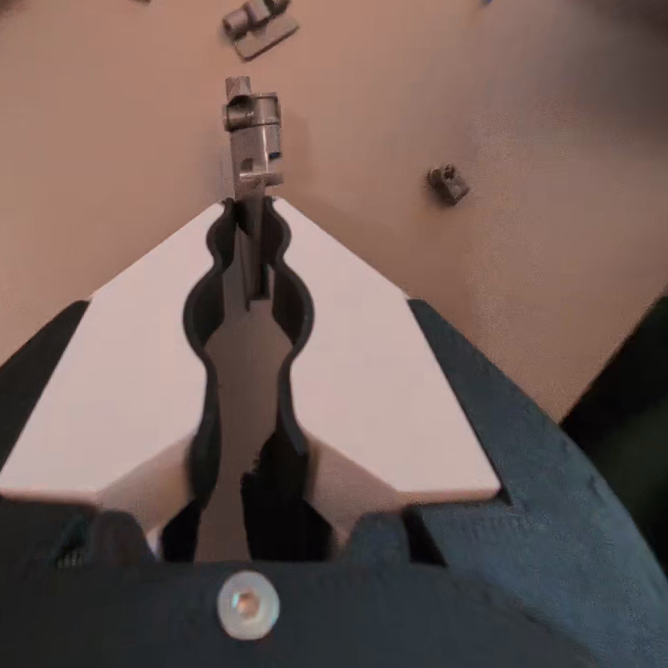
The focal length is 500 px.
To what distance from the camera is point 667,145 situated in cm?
23.4

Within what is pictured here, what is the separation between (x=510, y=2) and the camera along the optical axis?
0.19m

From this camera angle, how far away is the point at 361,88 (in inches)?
6.90

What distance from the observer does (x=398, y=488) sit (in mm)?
69

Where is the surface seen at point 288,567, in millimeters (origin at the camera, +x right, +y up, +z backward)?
(-6, -23, -56)

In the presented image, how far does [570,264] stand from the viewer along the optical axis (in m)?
0.22

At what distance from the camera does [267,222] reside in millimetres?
119

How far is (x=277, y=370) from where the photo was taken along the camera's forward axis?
18.3 cm

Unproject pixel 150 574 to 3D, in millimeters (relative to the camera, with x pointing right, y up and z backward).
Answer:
(-20, -24, -54)

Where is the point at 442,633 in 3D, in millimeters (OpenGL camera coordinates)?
(9, -27, -55)

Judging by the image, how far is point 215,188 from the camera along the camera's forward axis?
0.528 ft

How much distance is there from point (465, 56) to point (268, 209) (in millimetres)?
123

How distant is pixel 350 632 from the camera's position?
0.175 feet
